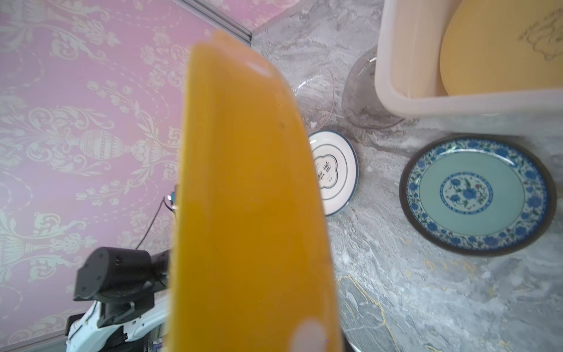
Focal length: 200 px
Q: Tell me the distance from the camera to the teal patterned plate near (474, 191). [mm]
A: 267 mm.
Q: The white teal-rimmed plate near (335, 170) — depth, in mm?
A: 425 mm.
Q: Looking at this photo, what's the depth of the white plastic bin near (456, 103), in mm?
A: 154 mm.
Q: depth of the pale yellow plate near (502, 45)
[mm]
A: 236 mm.
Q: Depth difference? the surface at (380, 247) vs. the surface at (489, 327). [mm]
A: 103 mm.
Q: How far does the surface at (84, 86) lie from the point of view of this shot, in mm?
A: 537 mm.
